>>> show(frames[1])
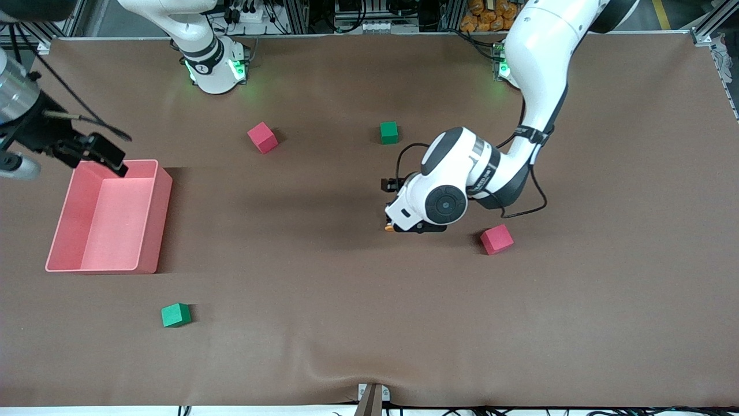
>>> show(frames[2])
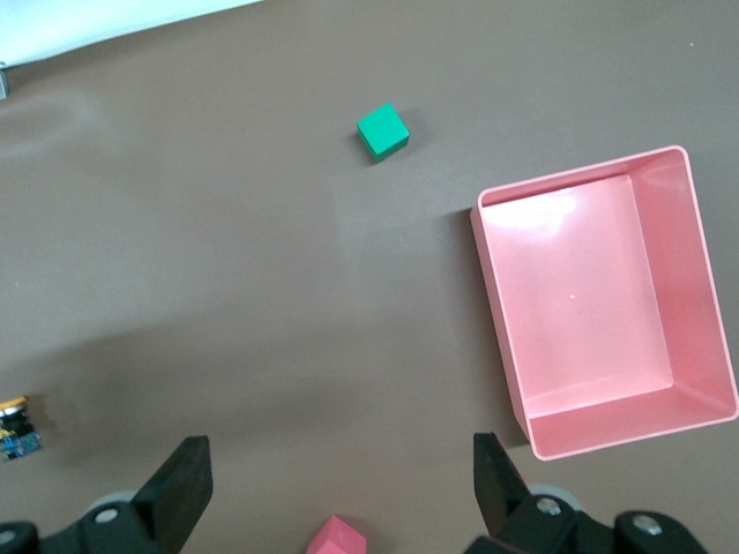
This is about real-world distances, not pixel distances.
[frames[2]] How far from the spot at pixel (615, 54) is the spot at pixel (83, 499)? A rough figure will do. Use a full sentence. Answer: The spot at pixel (615, 54) lies at a distance from the spot at pixel (83, 499) of about 0.96 meters.
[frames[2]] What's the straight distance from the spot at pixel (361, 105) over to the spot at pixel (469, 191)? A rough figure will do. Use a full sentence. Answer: A straight line from the spot at pixel (361, 105) to the spot at pixel (469, 191) would be 0.19 meters long.
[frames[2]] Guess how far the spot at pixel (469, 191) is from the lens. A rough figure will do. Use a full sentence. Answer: Relative to the camera, the spot at pixel (469, 191) sits at a depth of 0.60 meters.
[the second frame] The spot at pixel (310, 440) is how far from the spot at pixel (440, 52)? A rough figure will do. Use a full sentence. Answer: Taking depth into account, the spot at pixel (440, 52) and the spot at pixel (310, 440) are 0.56 meters apart.
